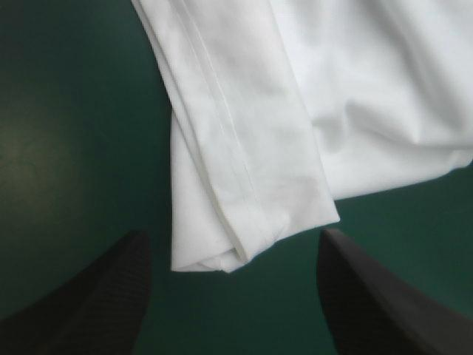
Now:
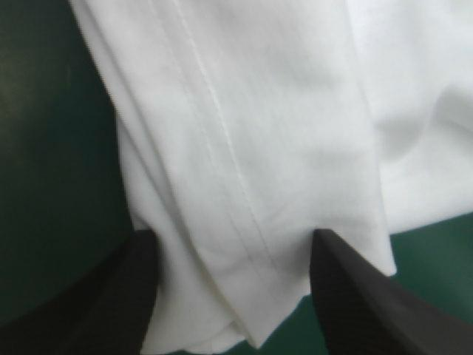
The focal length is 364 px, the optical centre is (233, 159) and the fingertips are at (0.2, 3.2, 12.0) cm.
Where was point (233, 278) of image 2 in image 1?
[233, 207]
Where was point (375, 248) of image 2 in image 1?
[322, 197]
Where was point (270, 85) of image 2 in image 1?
[253, 94]
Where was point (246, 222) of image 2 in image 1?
[241, 170]
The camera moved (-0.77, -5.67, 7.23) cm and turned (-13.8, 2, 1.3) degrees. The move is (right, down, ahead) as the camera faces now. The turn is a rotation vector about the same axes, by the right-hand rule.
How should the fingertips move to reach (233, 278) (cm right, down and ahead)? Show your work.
Same point in image 1: (233, 207)
Lens distortion: small
Corrected for the turn = (233, 207) rotated by (13.8, -2, -1.3) degrees = (220, 119)
Disparity in y = 119 - 278 = -159 px
Pixels from centre = 119 - 159 = -40 px
Depth = (focal length × move down - pixels from centre × move ahead) / disparity = (364 × (-5.67) - (-40) × 7.23) / (-159) = (-2063.88 - (-289.2)) / (-159) = -1774.68 / (-159) = 11.2 cm
Right of the camera = (x - centre x) × depth / focal length = (233 - 233) × 11.2 / 364 = 0.0 cm
Down from the camera = (y - centre y) × depth / focal length = (278 - 159) × 11.2 / 364 = 3.7 cm
Offset = (right, down, depth) - fingertips = (0.0, 3.7, 11.2) - (0.2, 3.2, 12.0) = (-0.2, 0.5, -0.8) cm
Between the fingers? yes
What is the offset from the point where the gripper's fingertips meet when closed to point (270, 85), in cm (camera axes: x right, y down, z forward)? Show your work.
Same point in image 1: (253, 94)
Lens distortion: small
Corrected for the turn = (253, 94) rotated by (13.8, -2, -1.3) degrees = (239, -3)
Disparity in y = -3 - 85 = -88 px
Pixels from centre = -3 - 159 = -162 px
Depth = (focal length × move down - pixels from centre × move ahead) / disparity = (364 × (-5.67) - (-162) × 7.23) / (-88) = (-2063.88 - (-1171.26)) / (-88) = -892.62 / (-88) = 10.1 cm
Right of the camera = (x - centre x) × depth / focal length = (270 - 233) × 10.1 / 364 = 1.0 cm
Down from the camera = (y - centre y) × depth / focal length = (85 - 159) × 10.1 / 364 = -2.1 cm
Offset = (right, down, depth) - fingertips = (1.0, -2.1, 10.1) - (0.2, 3.2, 12.0) = (0.8, -5.3, -1.9) cm
Between the fingers? no
